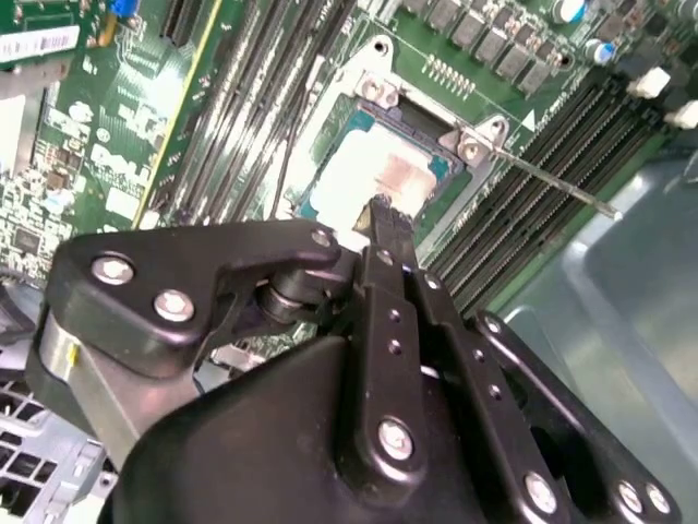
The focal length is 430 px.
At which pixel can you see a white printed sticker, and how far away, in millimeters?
(38, 44), 120 millimeters

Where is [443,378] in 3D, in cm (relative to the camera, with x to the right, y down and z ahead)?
(2.1, 2.6, 9.3)

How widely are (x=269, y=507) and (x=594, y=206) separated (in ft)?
0.61

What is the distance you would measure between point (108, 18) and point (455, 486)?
0.572 feet

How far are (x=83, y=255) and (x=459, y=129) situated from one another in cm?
14.4

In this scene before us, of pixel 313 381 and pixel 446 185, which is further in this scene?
pixel 446 185

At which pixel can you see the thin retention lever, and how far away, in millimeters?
(544, 176), 175 millimeters

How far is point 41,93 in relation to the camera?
0.17 meters

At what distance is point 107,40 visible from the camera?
0.15 metres

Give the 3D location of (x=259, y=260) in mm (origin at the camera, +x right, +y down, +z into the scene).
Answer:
(-19, 0, 93)

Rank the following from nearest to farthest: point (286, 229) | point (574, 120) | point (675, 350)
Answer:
1. point (286, 229)
2. point (675, 350)
3. point (574, 120)

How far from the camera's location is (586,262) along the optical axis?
19.0 cm

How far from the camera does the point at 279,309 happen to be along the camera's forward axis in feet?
0.35

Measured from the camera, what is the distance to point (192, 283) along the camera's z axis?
0.08 metres

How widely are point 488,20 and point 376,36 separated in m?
0.04

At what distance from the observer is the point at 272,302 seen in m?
0.11

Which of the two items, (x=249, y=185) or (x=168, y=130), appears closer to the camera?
(x=168, y=130)

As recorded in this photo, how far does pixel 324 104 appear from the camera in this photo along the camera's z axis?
17.0 cm

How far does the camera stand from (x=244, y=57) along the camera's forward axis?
0.16 meters
